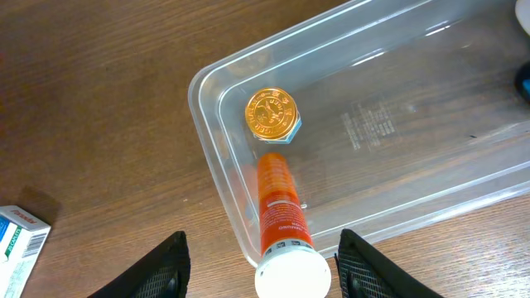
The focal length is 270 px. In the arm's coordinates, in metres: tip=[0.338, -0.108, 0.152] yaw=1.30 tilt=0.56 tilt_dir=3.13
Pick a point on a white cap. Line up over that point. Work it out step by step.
White cap: at (293, 272)
Going straight down, the gripper lands at: (277, 222)
Error right in the image ≈ 0.009 m
Error up in the image ≈ -0.018 m
Image right, in the arm's axes = (cos(yaw), sin(yaw)) = (cos(1.30), sin(1.30)) = (0.267, 0.964)
Image up, in the arm's axes = (-sin(yaw), cos(yaw)) = (-0.964, 0.267)
Move = error right × image right + error up × image up = 0.009 × (0.267, 0.964) + (-0.018) × (-0.964, 0.267) = (0.020, 0.004) m
Target = tip + move = (0.338, -0.108) + (0.020, 0.004) = (0.358, -0.104) m
Length of the move = √(0.020² + 0.004²) = 0.02040 m
Lined up to begin with (within 0.02 m)? 0.02040 ≥ 0.02, so no
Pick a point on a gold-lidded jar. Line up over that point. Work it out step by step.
Gold-lidded jar: at (271, 111)
Going straight down, the gripper lands at: (277, 222)
Error right in the image ≈ -0.012 m
Error up in the image ≈ 0.072 m
Image right, in the arm's axes = (cos(yaw), sin(yaw)) = (cos(1.30), sin(1.30)) = (0.267, 0.964)
Image up, in the arm's axes = (-sin(yaw), cos(yaw)) = (-0.964, 0.267)
Move = error right × image right + error up × image up = -0.012 × (0.267, 0.964) + 0.072 × (-0.964, 0.267) = (-0.073, 0.008) m
Target = tip + move = (0.338, -0.108) + (-0.073, 0.008) = (0.265, -0.100) m
Length of the move = √((-0.073)² + 0.008²) = 0.073 m
Lined up to begin with (within 0.02 m)? 0.073 ≥ 0.02, so no
